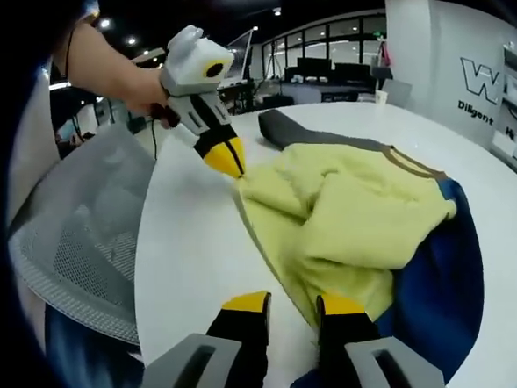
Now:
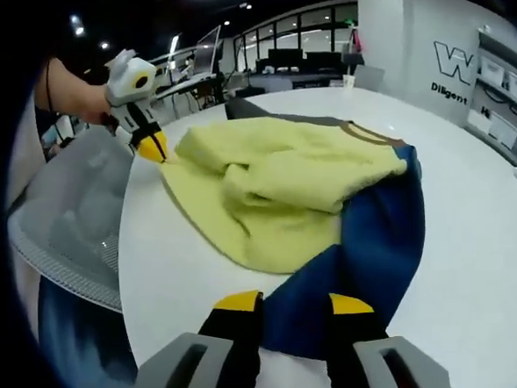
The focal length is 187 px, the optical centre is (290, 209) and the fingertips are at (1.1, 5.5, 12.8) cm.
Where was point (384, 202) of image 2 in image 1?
[435, 253]
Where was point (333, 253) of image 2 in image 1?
[390, 318]
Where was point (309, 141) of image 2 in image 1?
[354, 172]
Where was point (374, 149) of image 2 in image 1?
[419, 183]
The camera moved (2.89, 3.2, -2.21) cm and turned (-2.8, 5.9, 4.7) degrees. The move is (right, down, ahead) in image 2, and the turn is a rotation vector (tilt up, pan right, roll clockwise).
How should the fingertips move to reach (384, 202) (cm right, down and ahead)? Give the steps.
In image 1: (435, 253)
Lens distortion: too large to triangulate
Depth by eye ≈ 15.4 cm
Right of the camera ≈ 8.5 cm
Down from the camera ≈ -0.6 cm
Offset = (right, down, depth) − fingertips = (8.5, -0.6, 15.4) − (1.1, 5.5, 12.8) = (7.4, -6.1, 2.6) cm
Between the fingers? no
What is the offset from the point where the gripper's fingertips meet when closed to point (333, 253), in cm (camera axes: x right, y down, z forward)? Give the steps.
In image 1: (390, 318)
Lens distortion: too large to triangulate
Depth by eye ≈ 13.7 cm
Right of the camera ≈ 3.3 cm
Down from the camera ≈ 3.3 cm
Offset = (right, down, depth) − fingertips = (3.3, 3.3, 13.7) − (1.1, 5.5, 12.8) = (2.2, -2.2, 0.9) cm
Between the fingers? no
